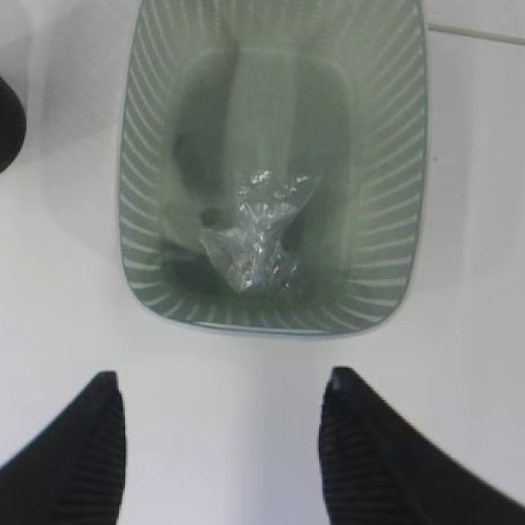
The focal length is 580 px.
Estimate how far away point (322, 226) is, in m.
0.381
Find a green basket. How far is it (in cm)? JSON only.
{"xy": [152, 191], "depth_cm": 36.1}
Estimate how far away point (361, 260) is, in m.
0.365
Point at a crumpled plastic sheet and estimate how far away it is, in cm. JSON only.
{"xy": [256, 231], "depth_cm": 34.4}
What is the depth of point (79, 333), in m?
0.374
